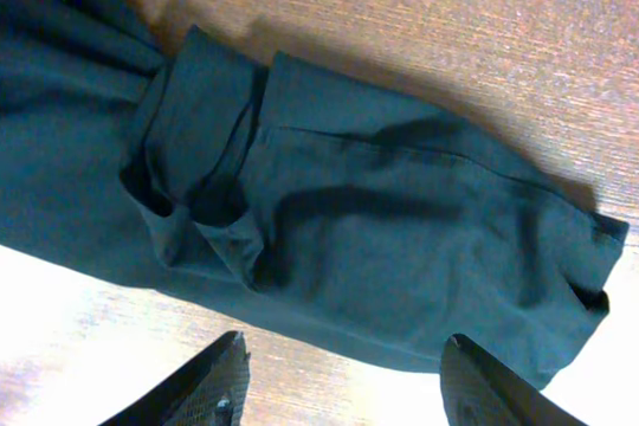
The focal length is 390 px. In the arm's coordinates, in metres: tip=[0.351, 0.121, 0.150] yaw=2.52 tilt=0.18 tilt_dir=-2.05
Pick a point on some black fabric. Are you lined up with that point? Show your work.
Black fabric: pixel (277, 193)
Where the gripper would land: (350, 211)
Error right in the image ≈ -0.044 m
Error up in the image ≈ 0.009 m
Image right, in the arm's axes = (cos(yaw), sin(yaw)) = (cos(2.52), sin(2.52)) = (-0.813, 0.582)
Image up, in the arm's axes = (-sin(yaw), cos(yaw)) = (-0.582, -0.813)
Move = error right × image right + error up × image up = -0.044 × (-0.813, 0.582) + 0.009 × (-0.582, -0.813) = (0.031, -0.033) m
Target = tip + move = (0.351, 0.121) + (0.031, -0.033) = (0.382, 0.088) m
Length of the move = √(0.031² + (-0.033)²) = 0.045 m
Lined up (within 0.02 m)? 0.045 ≥ 0.02, so no
